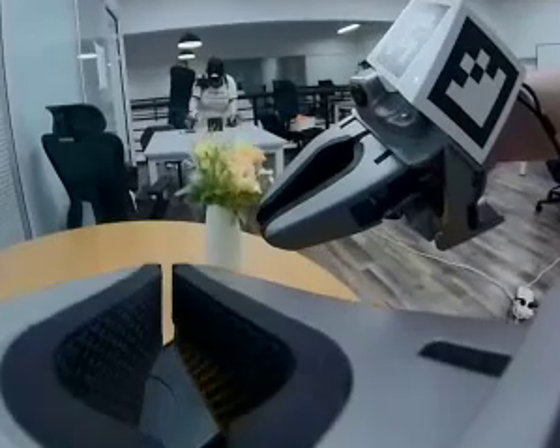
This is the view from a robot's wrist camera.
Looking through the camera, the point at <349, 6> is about 4.1 metres away.
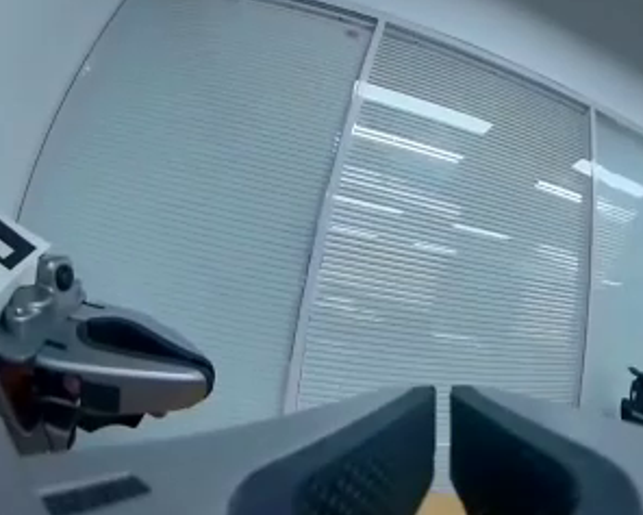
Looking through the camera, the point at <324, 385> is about 1.0 metres away.
